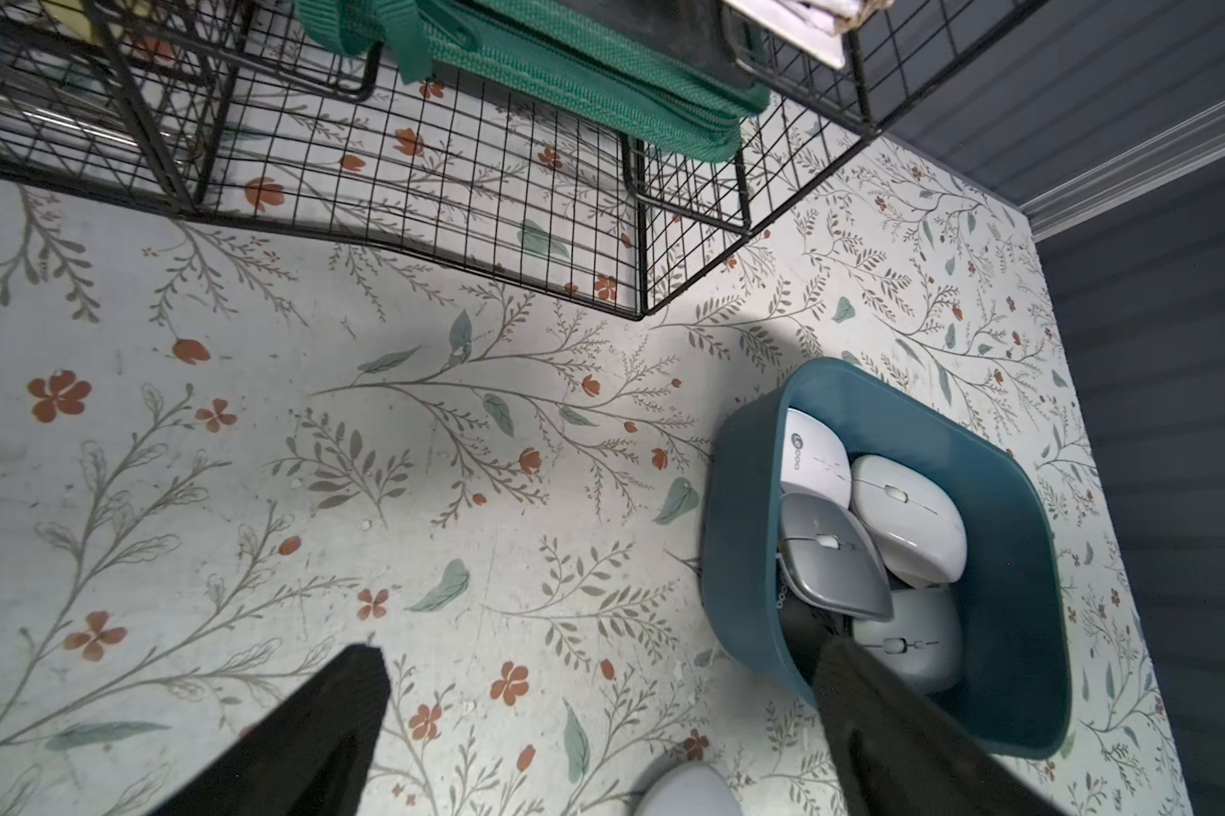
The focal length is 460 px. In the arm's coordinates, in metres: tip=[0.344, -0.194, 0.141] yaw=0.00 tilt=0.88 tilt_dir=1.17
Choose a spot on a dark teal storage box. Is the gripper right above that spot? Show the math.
Dark teal storage box: pixel (1010, 703)
Going straight down, the gripper lands at: (470, 613)
Gap right in the picture ≈ 0.313 m
Gap up in the picture ≈ -0.054 m
Picture right, in the arm's axes = (cos(yaw), sin(yaw)) = (cos(0.00), sin(0.00)) = (1.000, 0.000)
Picture up, in the arm's axes = (-sin(yaw), cos(yaw)) = (0.000, 1.000)
Move = gap right × picture right + gap up × picture up = 0.313 × (1.000, 0.000) + (-0.054) × (0.000, 1.000) = (0.313, -0.054) m
Goal = tip + move = (0.344, -0.194) + (0.313, -0.054) = (0.657, -0.248) m
Length of the move = √(0.313² + (-0.054)²) = 0.318 m
Lined up (within 0.02 m)? 0.318 ≥ 0.02, so no
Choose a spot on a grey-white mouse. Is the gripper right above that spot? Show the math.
Grey-white mouse: pixel (914, 643)
Going straight down, the gripper lands at: (470, 613)
Gap right in the picture ≈ 0.261 m
Gap up in the picture ≈ -0.023 m
Picture right, in the arm's axes = (cos(yaw), sin(yaw)) = (cos(0.00), sin(0.00)) = (1.000, 0.000)
Picture up, in the arm's axes = (-sin(yaw), cos(yaw)) = (0.000, 1.000)
Move = gap right × picture right + gap up × picture up = 0.261 × (1.000, 0.000) + (-0.023) × (0.000, 1.000) = (0.261, -0.023) m
Goal = tip + move = (0.344, -0.194) + (0.261, -0.023) = (0.605, -0.217) m
Length of the move = √(0.261² + (-0.023)²) = 0.262 m
Lined up (within 0.02 m)? 0.262 ≥ 0.02, so no
